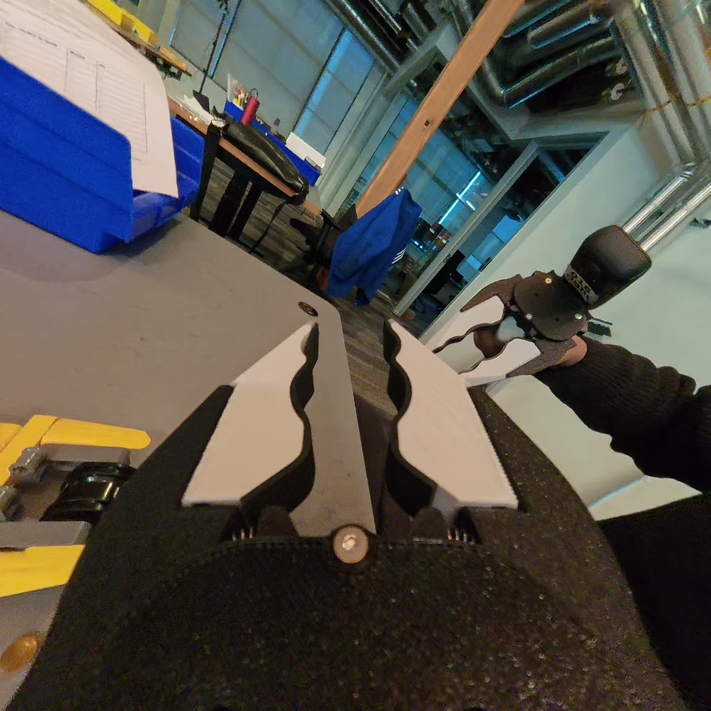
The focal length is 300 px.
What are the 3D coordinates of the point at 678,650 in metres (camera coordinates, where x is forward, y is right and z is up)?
(0.184, 0.199, -0.182)

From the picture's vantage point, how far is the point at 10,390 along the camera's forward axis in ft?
0.49

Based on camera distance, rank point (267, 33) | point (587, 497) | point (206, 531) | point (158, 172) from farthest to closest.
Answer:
point (267, 33), point (587, 497), point (158, 172), point (206, 531)

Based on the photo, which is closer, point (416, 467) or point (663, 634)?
point (416, 467)

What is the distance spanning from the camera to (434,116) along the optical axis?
223.4 cm

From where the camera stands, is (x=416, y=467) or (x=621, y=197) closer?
(x=416, y=467)

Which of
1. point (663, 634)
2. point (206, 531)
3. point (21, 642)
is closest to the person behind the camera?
point (206, 531)

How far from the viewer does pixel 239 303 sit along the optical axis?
0.34 metres

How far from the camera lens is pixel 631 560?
243 mm

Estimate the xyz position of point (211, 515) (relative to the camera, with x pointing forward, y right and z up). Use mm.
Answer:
(60, -29, -32)

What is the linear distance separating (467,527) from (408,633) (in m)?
0.03

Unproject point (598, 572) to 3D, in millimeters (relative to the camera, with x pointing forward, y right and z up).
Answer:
(52, 42, -38)

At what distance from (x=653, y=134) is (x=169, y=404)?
3604 millimetres

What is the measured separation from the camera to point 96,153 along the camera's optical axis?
0.686 ft

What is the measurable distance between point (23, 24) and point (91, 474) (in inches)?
18.12

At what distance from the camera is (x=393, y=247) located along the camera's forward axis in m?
2.02

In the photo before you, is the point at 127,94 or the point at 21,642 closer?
the point at 21,642

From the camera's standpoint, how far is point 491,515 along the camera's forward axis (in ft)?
0.20

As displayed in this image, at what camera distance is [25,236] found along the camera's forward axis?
225mm

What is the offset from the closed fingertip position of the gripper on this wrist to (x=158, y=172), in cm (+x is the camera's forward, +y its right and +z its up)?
(15.6, -20.4, 17.5)

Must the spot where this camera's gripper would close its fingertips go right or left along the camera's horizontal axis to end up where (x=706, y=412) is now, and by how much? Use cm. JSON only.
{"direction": "right", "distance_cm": 38.1}

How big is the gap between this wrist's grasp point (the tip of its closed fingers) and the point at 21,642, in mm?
164

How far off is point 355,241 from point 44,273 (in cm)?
172.6

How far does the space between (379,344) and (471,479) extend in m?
2.75

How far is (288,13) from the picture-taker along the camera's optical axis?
4.84 metres

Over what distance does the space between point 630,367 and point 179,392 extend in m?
0.48

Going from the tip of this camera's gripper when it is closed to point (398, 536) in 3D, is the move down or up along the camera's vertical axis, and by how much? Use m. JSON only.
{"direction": "down", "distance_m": 0.155}
